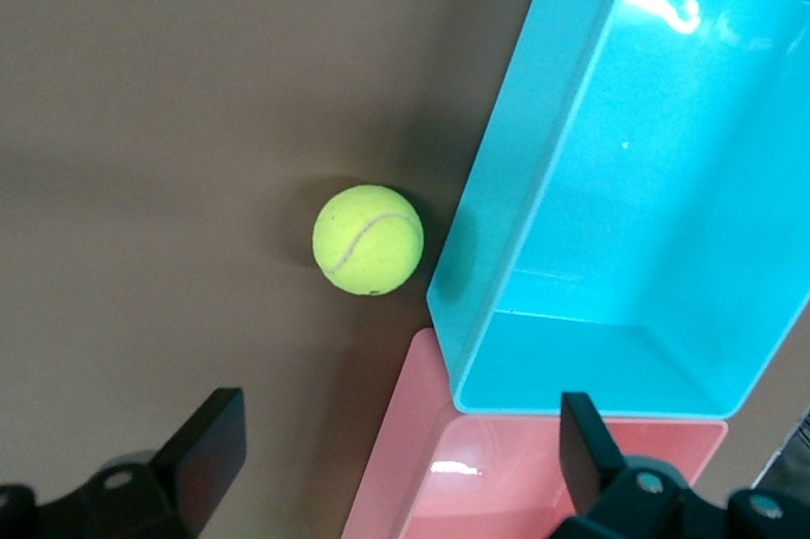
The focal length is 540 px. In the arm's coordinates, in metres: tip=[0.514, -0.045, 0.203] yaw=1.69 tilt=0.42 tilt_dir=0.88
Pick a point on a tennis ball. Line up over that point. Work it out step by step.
Tennis ball: pixel (366, 238)
Spot straight below the gripper: (335, 201)
Error right in the picture ≈ 0.012 m
Error up in the picture ≈ -0.015 m
Picture right, in the arm's axes = (cos(yaw), sin(yaw)) = (cos(1.69), sin(1.69)) = (-0.119, 0.993)
Picture up, in the arm's axes = (-sin(yaw), cos(yaw)) = (-0.993, -0.119)
Move = error right × picture right + error up × picture up = 0.012 × (-0.119, 0.993) + (-0.015) × (-0.993, -0.119) = (0.013, 0.014) m
Target = tip + move = (0.514, -0.045) + (0.013, 0.014) = (0.527, -0.031) m
Distance to move = √(0.013² + 0.014²) = 0.019 m
Lined up to begin with (within 0.02 m)? 0.019 < 0.02, so yes
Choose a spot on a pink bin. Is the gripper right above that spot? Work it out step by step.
Pink bin: pixel (411, 471)
Spot straight below the gripper: (335, 201)
Error right in the picture ≈ 0.027 m
Error up in the picture ≈ -0.180 m
Picture right, in the arm's axes = (cos(yaw), sin(yaw)) = (cos(1.69), sin(1.69)) = (-0.119, 0.993)
Picture up, in the arm's axes = (-sin(yaw), cos(yaw)) = (-0.993, -0.119)
Move = error right × picture right + error up × picture up = 0.027 × (-0.119, 0.993) + (-0.180) × (-0.993, -0.119) = (0.176, 0.048) m
Target = tip + move = (0.514, -0.045) + (0.176, 0.048) = (0.690, 0.003) m
Distance to move = √(0.176² + 0.048²) = 0.182 m
Lined up (within 0.02 m)? 0.182 ≥ 0.02, so no
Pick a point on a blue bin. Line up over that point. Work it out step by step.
Blue bin: pixel (548, 110)
Spot straight below the gripper: (335, 201)
Error right in the picture ≈ 0.106 m
Error up in the picture ≈ 0.055 m
Picture right, in the arm's axes = (cos(yaw), sin(yaw)) = (cos(1.69), sin(1.69)) = (-0.119, 0.993)
Picture up, in the arm's axes = (-sin(yaw), cos(yaw)) = (-0.993, -0.119)
Move = error right × picture right + error up × picture up = 0.106 × (-0.119, 0.993) + 0.055 × (-0.993, -0.119) = (-0.067, 0.099) m
Target = tip + move = (0.514, -0.045) + (-0.067, 0.099) = (0.447, 0.054) m
Distance to move = √((-0.067)² + 0.099²) = 0.120 m
Lined up to begin with (within 0.02 m)? 0.120 ≥ 0.02, so no
